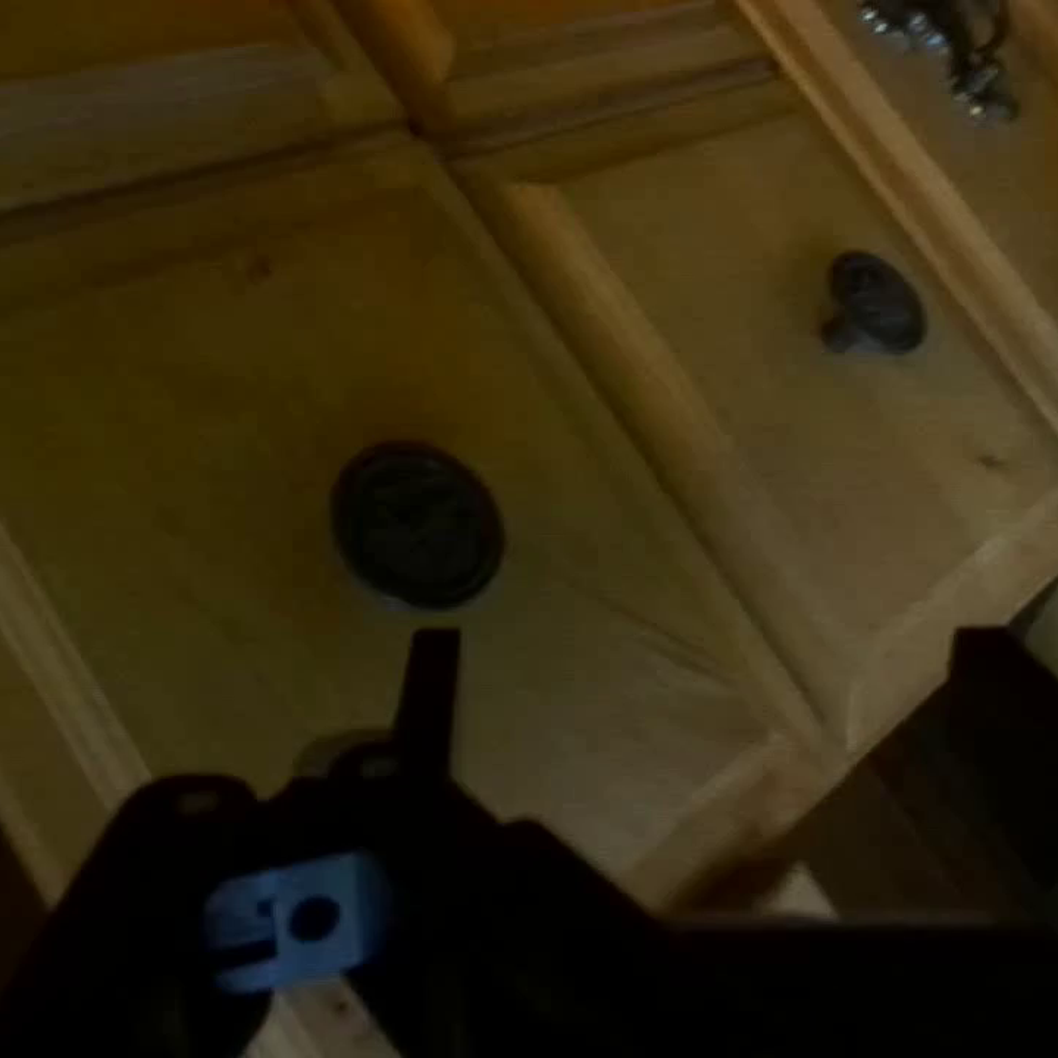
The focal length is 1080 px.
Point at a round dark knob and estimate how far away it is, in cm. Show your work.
Pixel: (415, 523)
Endpoints: (383, 593), (452, 455)
Size in pixels = √((452 - 383)² + (593 - 455)²) = 154 px
Actual size ≈ 2.8 cm
Distance from the camera = focal length · actual size / size in pixels = 1080 · 2.8 / 154 = 19.6 cm
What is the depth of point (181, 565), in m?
0.189
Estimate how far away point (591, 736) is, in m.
0.218
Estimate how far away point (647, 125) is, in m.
0.298
